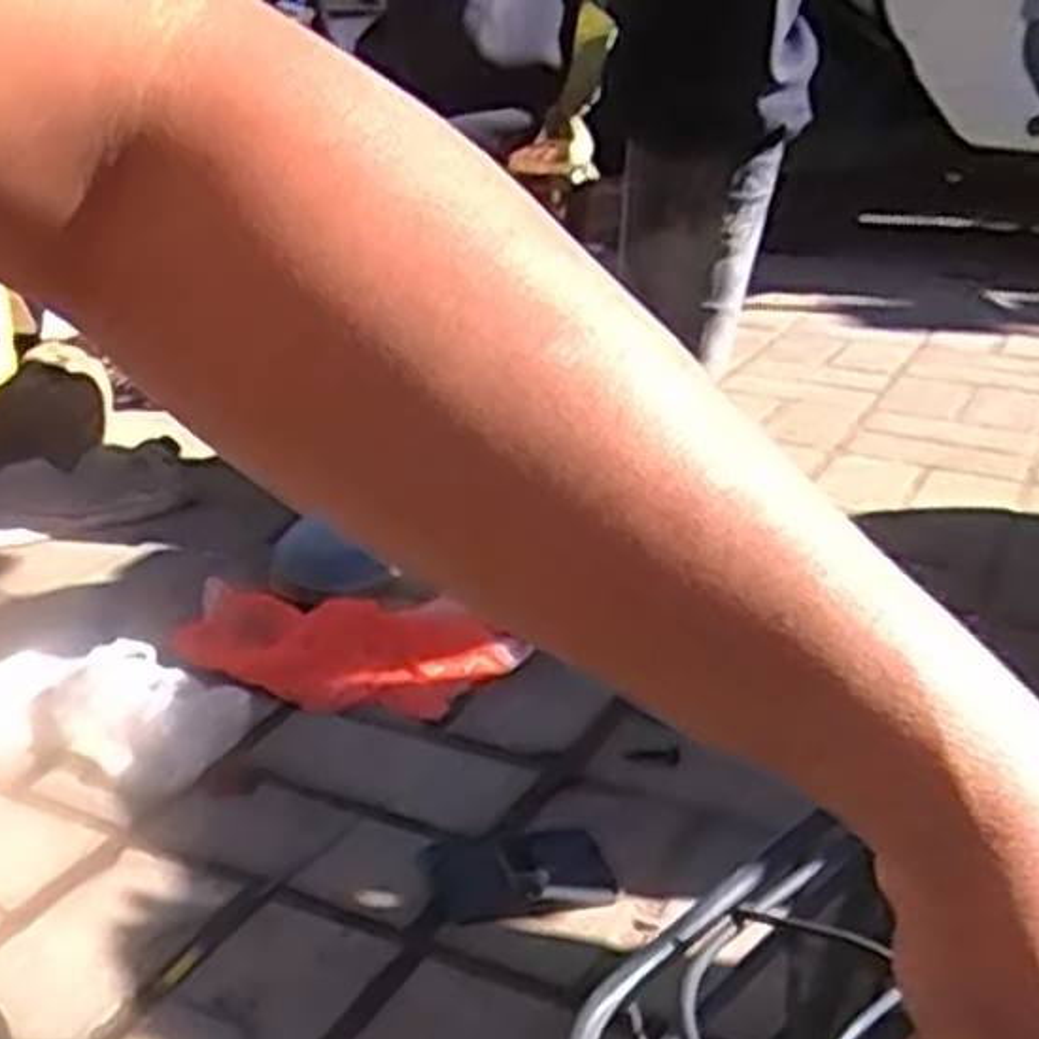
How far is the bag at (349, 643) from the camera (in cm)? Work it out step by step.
Edge pixels: (172, 633), (518, 666)
Physical size ~ 26.3 cm
Size in the image = sqrt((518 - 172)**2 + (666 - 633)**2) = 348 px
Focal length ~ 1290 px
Distance = focal length * physical size / size in the image = 1290 * 26.3 / 348 = 97.5 cm
